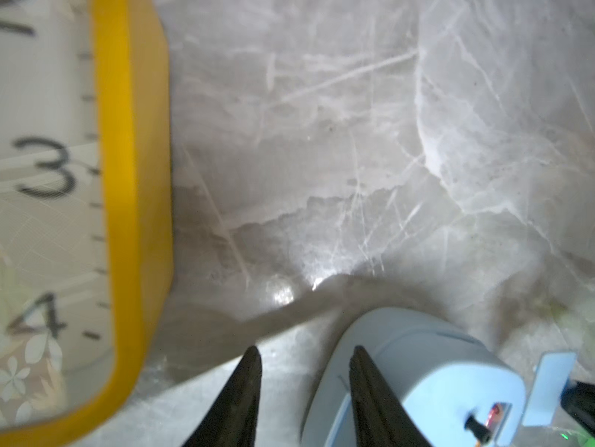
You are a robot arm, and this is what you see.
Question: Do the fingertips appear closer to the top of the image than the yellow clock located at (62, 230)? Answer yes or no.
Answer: no

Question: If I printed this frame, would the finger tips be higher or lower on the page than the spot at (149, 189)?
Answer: lower

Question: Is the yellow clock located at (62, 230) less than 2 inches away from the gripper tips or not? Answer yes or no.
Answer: no

